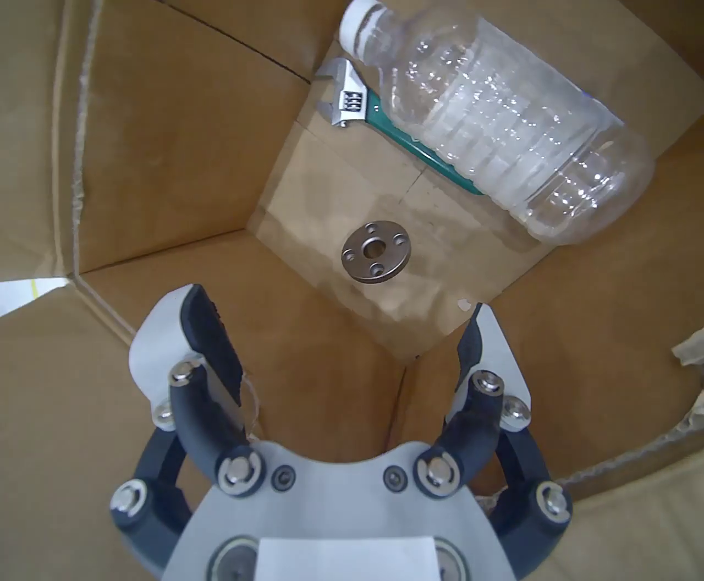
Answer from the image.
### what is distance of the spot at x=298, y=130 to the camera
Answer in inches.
It's roughly 8.8 in from the lens.

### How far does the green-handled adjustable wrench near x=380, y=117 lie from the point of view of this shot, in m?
The green-handled adjustable wrench near x=380, y=117 sits about 0.192 m away.

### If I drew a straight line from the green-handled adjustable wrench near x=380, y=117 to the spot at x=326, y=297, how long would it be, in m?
0.169 m

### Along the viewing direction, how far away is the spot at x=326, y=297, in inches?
It's 11.1 in away.

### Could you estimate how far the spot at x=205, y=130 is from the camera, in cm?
Estimated at 16.5 cm.

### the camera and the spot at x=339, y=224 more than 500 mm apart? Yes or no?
no

